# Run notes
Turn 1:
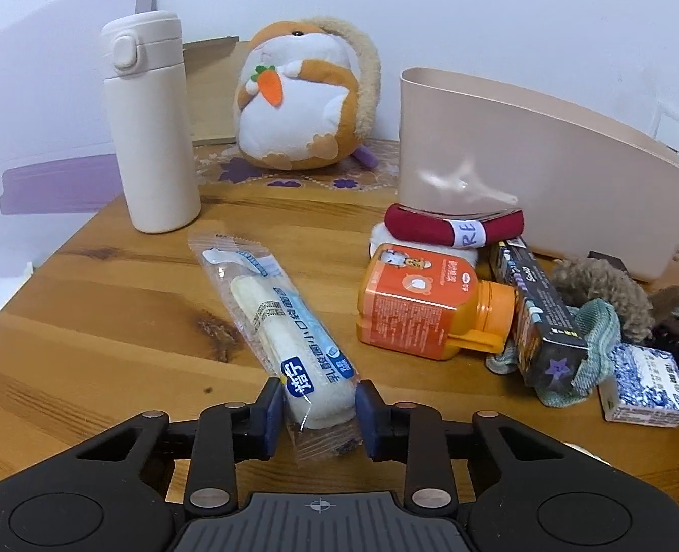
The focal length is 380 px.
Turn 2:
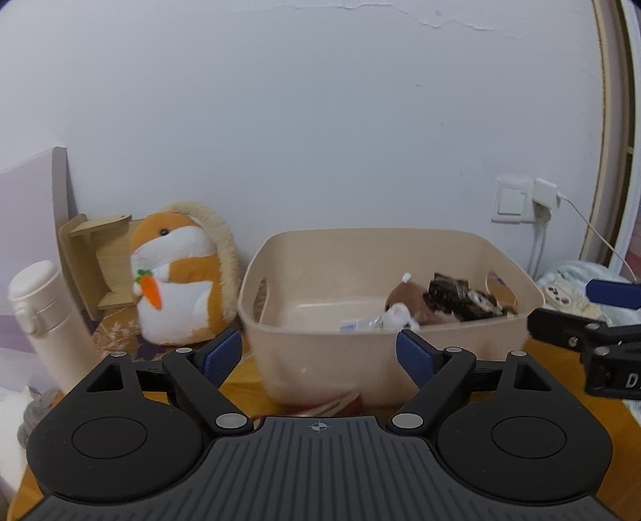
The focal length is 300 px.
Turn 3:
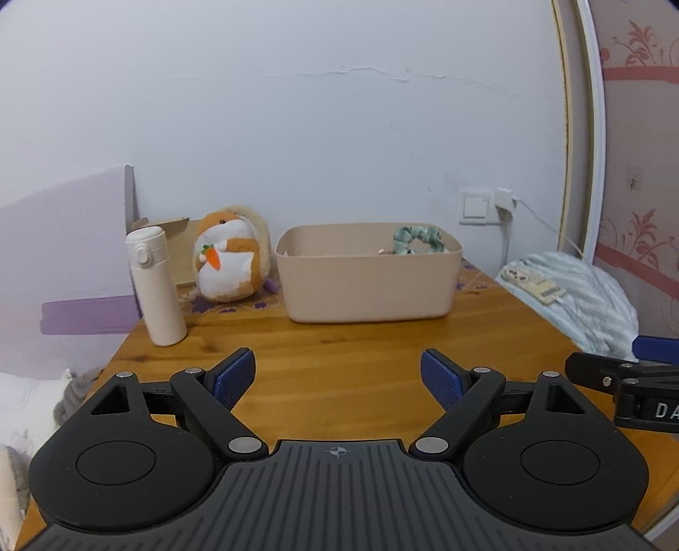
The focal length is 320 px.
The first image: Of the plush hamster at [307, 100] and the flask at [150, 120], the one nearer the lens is the flask.
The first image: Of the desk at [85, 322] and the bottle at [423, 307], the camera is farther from the desk.
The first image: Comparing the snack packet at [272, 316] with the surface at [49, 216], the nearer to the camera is the snack packet at [272, 316].
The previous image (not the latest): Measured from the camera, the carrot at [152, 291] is 300 mm away.
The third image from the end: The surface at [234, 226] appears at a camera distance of 298 mm.
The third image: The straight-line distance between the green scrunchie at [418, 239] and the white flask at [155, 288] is 407 mm.
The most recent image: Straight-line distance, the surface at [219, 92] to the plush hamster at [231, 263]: 389 mm.
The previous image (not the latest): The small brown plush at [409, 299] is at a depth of 334 mm.
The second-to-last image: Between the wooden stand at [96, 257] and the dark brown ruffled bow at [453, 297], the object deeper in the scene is the wooden stand.
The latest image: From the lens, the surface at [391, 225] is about 625 mm away.
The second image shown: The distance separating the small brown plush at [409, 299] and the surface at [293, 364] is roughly 165 mm.
